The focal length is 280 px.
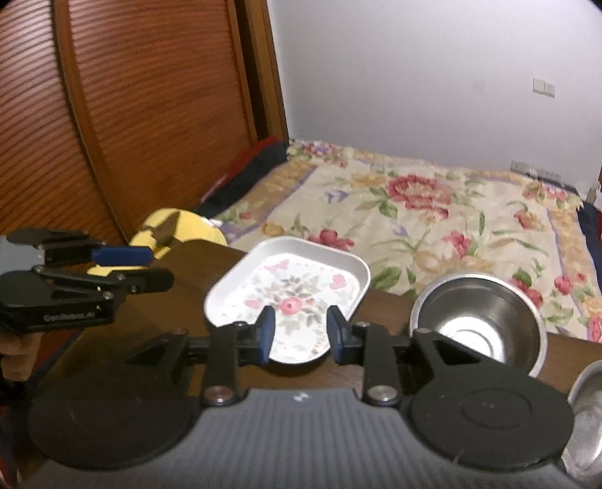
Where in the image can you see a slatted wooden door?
(113, 113)

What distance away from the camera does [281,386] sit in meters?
0.217

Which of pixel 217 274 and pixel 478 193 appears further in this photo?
pixel 478 193

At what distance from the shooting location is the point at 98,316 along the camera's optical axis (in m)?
0.129

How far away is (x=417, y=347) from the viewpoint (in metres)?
0.079

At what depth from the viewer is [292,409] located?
0.053m

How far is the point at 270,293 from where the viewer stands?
300 millimetres

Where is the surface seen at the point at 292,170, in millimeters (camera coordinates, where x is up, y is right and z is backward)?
(322, -43, -1126)

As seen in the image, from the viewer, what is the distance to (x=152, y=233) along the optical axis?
52.3 centimetres

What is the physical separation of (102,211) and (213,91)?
60.3 cm

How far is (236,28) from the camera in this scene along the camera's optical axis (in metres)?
0.855

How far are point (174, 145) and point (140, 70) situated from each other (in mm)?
301

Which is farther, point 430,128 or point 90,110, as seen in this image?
point 430,128

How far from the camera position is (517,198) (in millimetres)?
827

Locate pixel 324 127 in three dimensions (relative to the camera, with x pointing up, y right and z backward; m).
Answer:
(0.947, 0.166, -2.042)

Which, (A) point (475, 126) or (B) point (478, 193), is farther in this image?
(A) point (475, 126)

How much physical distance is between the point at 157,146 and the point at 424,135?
165.6cm

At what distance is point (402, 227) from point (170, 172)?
77.8cm

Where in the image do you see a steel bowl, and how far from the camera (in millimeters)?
(478, 320), 219 millimeters
